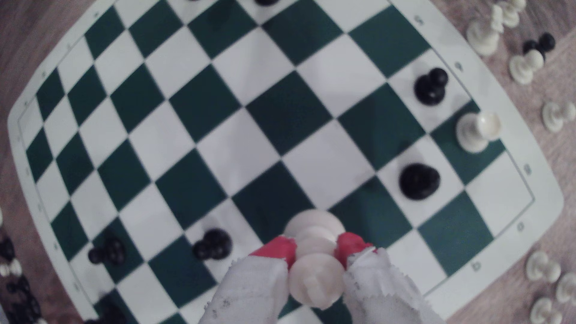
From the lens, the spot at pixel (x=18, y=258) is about 23.2 centimeters away.
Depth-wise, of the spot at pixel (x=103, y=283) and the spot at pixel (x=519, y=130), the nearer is the spot at pixel (x=519, y=130).
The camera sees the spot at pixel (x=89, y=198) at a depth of 22.0 centimeters.
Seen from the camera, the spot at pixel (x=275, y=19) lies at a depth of 20.9 centimeters.
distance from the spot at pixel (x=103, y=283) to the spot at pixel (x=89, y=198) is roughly 6.2 centimeters
